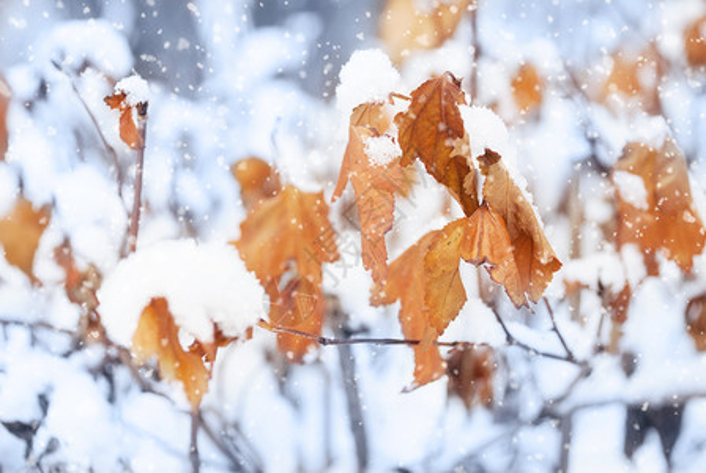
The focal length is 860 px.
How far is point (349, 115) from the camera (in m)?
0.369
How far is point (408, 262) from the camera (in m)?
0.484
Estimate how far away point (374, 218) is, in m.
0.349
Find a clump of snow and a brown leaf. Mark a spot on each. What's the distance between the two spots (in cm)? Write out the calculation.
Clump of snow: at (183, 289), depth ≈ 35.5 cm
Brown leaf: at (371, 186), depth ≈ 35.2 cm
Difference across the image ≈ 8.8 cm
Depth difference = 35.5 − 35.2 = 0.3 cm
Straight-line distance = √(difference across the image² + depth difference²) = √(8.8² + 0.3²) = 8.8 cm
